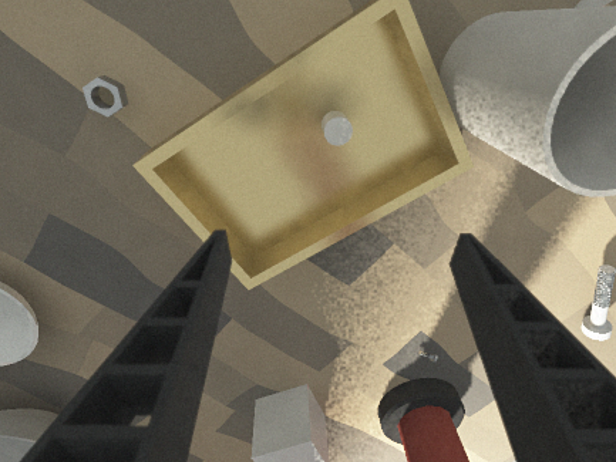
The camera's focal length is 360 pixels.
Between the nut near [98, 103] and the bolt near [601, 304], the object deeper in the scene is the bolt.
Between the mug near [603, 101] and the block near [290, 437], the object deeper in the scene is the block.
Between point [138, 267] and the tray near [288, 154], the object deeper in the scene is point [138, 267].
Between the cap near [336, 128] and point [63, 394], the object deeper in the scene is point [63, 394].
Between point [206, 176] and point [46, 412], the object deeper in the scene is point [46, 412].
